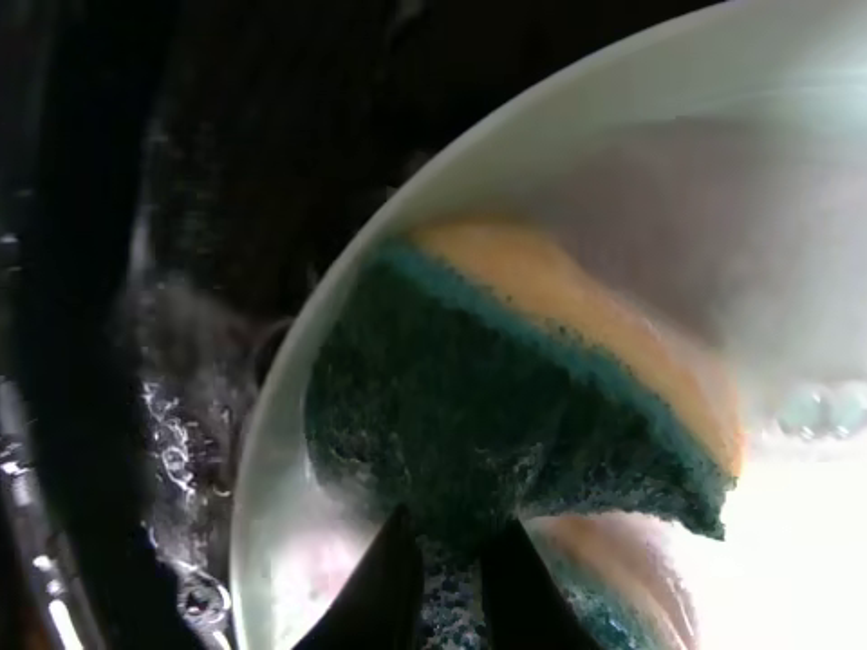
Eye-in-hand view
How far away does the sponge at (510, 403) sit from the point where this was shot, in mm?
Maybe 88 millimetres.
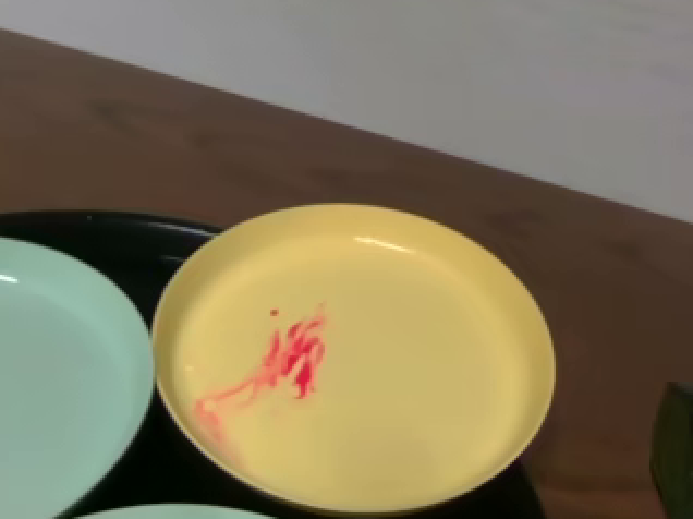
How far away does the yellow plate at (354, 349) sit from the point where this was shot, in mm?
Maybe 347 millimetres.
